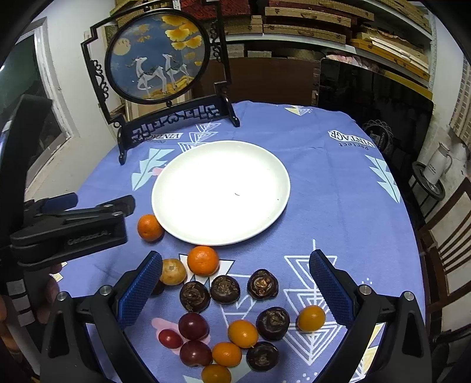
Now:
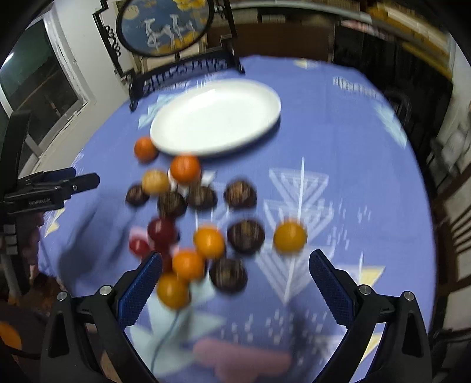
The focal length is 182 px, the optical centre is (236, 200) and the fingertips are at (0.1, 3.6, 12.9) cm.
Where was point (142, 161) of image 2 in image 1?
[148, 239]
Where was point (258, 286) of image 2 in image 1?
[287, 359]
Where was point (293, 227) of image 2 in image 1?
[314, 310]
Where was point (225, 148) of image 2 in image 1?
[244, 239]
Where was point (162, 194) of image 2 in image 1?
[183, 286]
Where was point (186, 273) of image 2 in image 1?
[227, 362]
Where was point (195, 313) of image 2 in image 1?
out of view
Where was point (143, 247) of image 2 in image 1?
[174, 340]
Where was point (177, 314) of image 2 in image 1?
out of view
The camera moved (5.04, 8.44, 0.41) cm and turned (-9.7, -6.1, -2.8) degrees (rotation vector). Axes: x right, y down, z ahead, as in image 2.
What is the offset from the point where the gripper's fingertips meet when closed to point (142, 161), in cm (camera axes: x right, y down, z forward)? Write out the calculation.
In image 1: (148, 239)
Lens distortion: too large to triangulate
Depth by eye ≈ 29.8 cm
Right of the camera ≈ -17.3 cm
Down from the camera ≈ -7.3 cm
Offset = (right, down, depth) - fingertips = (-17.3, -7.3, 29.8) - (0.1, 3.6, 12.9) = (-17.4, -10.9, 16.9) cm
Between the fingers? no
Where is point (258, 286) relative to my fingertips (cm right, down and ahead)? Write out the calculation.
In image 1: (287, 359)
Lens distortion: too large to triangulate
Depth by eye ≈ 17.7 cm
Right of the camera ≈ 2.3 cm
Down from the camera ≈ 9.1 cm
Offset = (right, down, depth) - fingertips = (2.3, 9.1, 17.7) - (0.1, 3.6, 12.9) = (2.2, 5.5, 4.8) cm
Between the fingers? no
